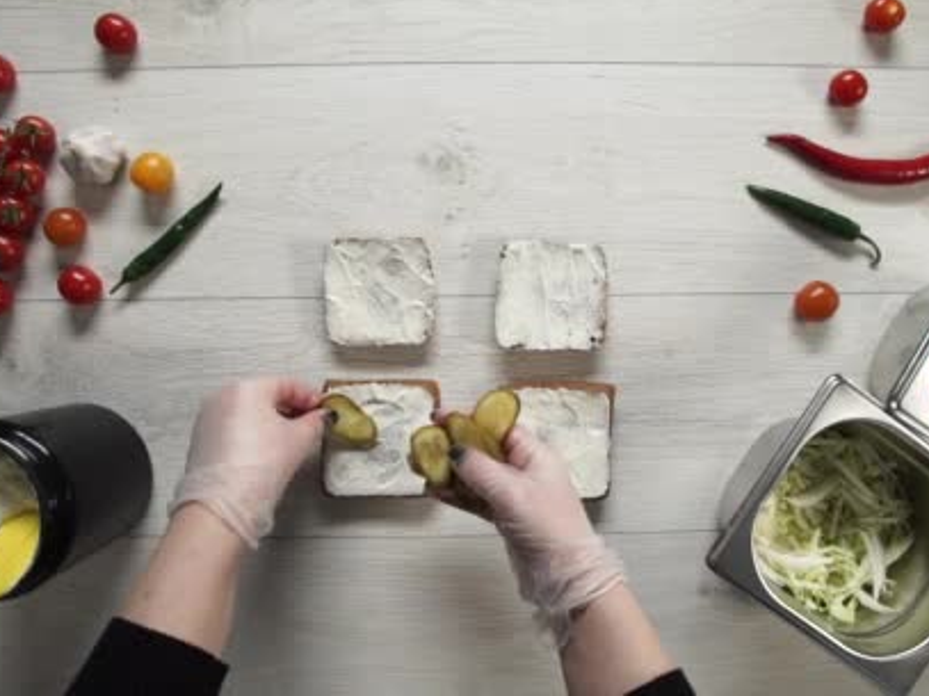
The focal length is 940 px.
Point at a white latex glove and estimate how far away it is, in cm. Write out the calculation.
Location: (539, 528)
Edge pixels: (475, 450), (585, 605)
Size in the image = sqrt((585 - 475)^2 + (605 - 450)^2) = 190 px
Real size ≈ 13.1 cm
Depth = focal length * real size / size in the image = 940 * 13.1 / 190 = 64.8 cm
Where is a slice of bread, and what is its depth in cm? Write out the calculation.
Location: (391, 446)
Edge pixels: (354, 496), (407, 379)
Size in the image = sqrt((407 - 354)^2 + (496 - 379)^2) = 128 px
Real size ≈ 10.4 cm
Depth = focal length * real size / size in the image = 940 * 10.4 / 128 = 76.4 cm
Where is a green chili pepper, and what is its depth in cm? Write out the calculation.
Location: (816, 217)
Edge pixels: (747, 185), (879, 249)
Size in the image = sqrt((879 - 747)^2 + (249 - 185)^2) = 147 px
Real size ≈ 12.3 cm
Depth = focal length * real size / size in the image = 940 * 12.3 / 147 = 78.7 cm
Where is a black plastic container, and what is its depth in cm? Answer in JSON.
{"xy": [60, 475], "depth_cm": 62.9}
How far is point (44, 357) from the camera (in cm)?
79.5
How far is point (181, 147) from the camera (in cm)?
79.8
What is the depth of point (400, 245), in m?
0.768
